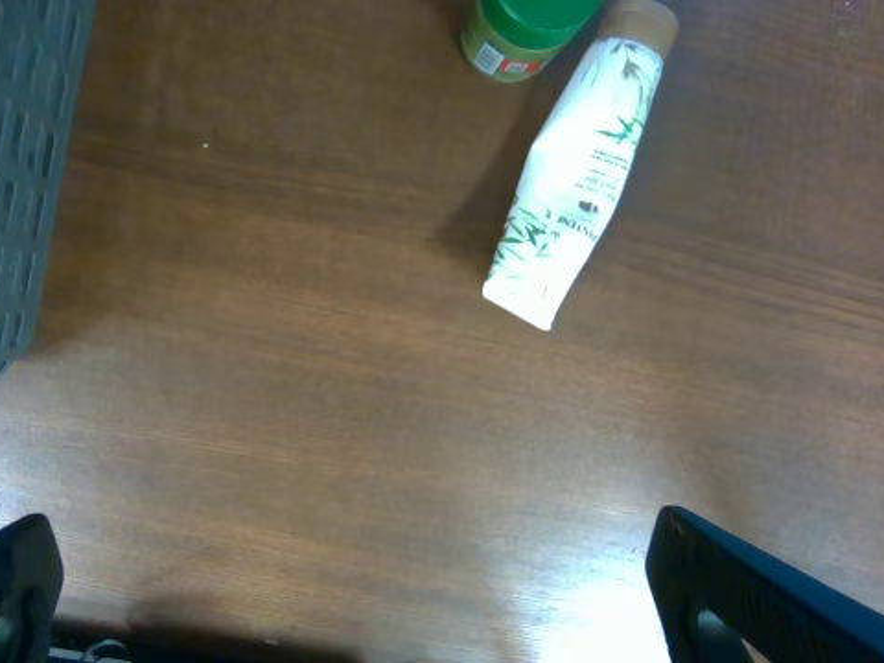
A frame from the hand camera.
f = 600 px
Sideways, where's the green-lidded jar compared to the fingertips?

0.091 m to the right

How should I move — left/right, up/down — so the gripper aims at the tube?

0.144 m to the right, 0.003 m up

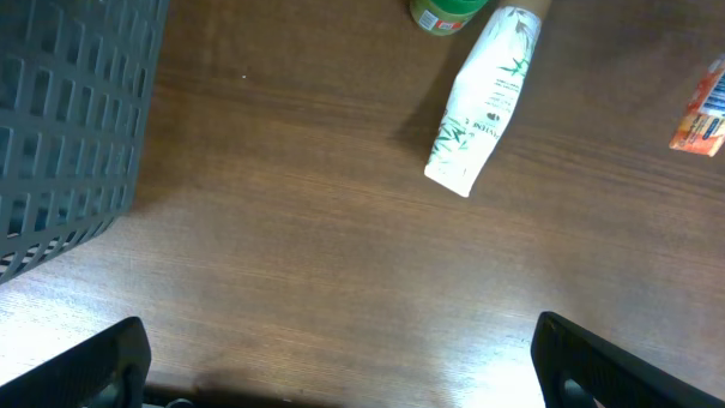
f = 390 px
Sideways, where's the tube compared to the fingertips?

0.147 m to the right

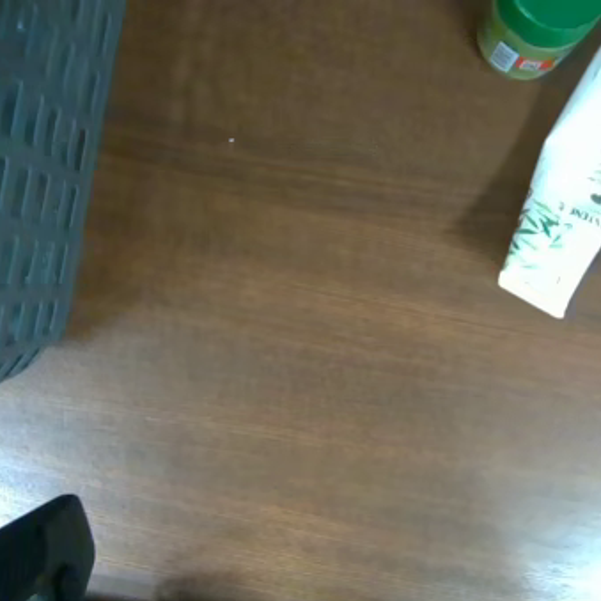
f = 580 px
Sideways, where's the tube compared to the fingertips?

0.144 m to the right

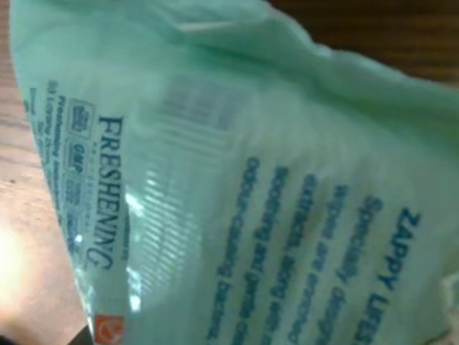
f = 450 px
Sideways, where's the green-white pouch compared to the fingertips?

0.015 m to the right

